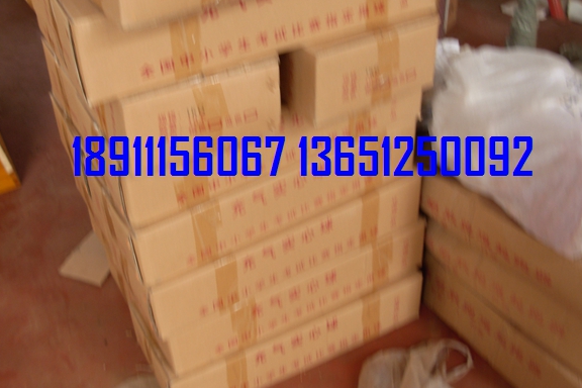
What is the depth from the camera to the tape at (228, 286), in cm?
155.7
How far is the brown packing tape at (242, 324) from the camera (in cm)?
164.3
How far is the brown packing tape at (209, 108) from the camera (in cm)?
129.8
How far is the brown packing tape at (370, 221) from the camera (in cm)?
170.3
